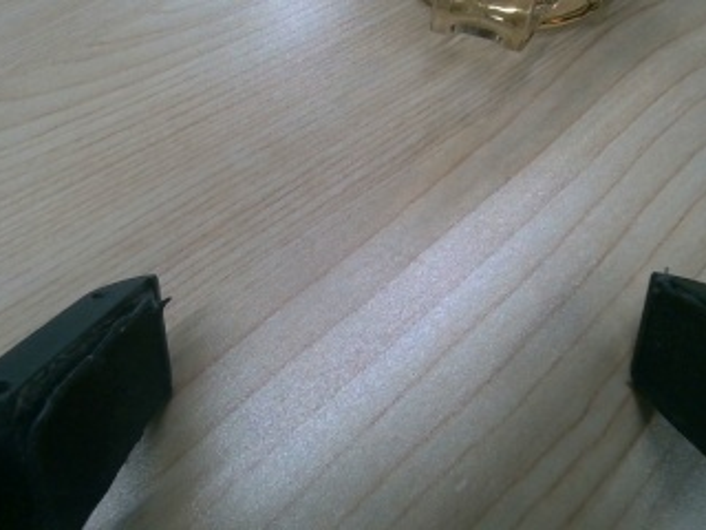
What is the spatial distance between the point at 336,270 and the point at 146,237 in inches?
1.83

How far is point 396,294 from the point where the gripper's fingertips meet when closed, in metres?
0.007

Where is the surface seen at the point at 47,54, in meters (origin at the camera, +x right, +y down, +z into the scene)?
(-0.092, -0.064, 0.143)

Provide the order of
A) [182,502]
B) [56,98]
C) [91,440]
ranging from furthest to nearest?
[56,98]
[182,502]
[91,440]

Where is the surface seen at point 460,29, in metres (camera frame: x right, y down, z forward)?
(0.033, -0.072, 0.147)

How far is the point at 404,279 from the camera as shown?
0.11 m

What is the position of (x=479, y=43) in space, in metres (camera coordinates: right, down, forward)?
(0.038, -0.067, 0.144)

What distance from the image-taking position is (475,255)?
0.11 metres

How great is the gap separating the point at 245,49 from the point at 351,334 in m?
0.10

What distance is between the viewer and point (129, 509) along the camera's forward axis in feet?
0.26

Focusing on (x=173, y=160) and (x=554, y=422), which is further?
(x=173, y=160)

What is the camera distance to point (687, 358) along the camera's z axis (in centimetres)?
7.5

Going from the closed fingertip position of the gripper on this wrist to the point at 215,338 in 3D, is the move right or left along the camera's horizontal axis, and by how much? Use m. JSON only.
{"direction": "left", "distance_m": 0.038}

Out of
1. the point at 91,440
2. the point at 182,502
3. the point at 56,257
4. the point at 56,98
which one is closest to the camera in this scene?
the point at 91,440

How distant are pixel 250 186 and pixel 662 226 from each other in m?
0.10

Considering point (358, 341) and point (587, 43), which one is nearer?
point (358, 341)

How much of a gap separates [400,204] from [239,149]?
0.149ft

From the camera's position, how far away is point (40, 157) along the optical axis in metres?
0.12

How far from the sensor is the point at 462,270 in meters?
0.11

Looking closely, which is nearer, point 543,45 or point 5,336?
point 5,336

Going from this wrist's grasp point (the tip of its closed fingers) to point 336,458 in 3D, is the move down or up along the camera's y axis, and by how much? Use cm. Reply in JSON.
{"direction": "down", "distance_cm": 3.0}

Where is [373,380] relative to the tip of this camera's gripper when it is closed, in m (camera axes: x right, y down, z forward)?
(-0.004, 0.016, -0.015)

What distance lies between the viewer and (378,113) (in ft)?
0.43

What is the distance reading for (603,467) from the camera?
0.09m

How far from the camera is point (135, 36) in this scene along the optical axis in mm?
146

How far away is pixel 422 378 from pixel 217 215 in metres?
0.06

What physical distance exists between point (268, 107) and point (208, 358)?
7.2 cm
